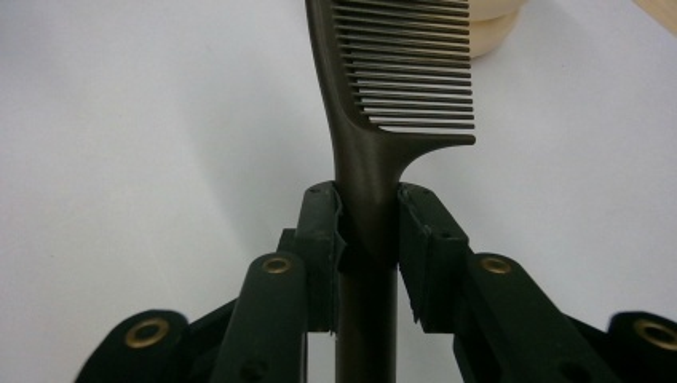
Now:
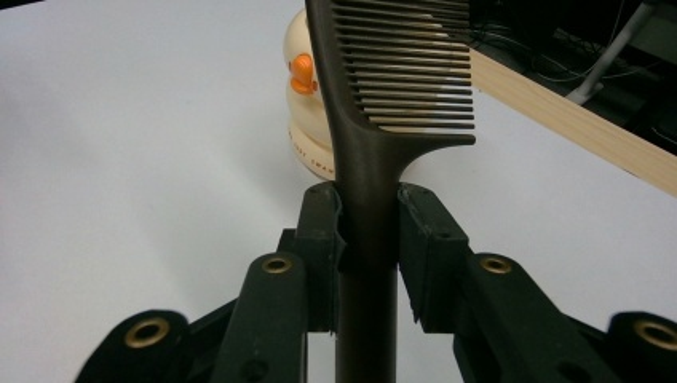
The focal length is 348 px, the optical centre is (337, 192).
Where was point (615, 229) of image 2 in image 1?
out of view
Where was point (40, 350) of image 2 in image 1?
[109, 170]
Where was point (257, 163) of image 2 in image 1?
hidden
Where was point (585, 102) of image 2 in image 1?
out of view
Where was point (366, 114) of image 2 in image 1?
moved
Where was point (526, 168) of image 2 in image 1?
[623, 73]
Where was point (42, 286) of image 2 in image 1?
[105, 112]
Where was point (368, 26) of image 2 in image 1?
moved
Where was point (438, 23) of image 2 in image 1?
moved
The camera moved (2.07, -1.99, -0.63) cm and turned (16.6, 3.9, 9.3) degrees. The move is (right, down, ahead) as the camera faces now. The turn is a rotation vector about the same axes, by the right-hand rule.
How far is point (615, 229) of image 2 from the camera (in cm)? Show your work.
In image 1: out of view, so can't triangulate
Depth by eye ≈ 24.4 cm
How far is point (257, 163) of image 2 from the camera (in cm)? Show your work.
In image 1: hidden, so can't triangulate
Depth by eye ≈ 26.2 cm
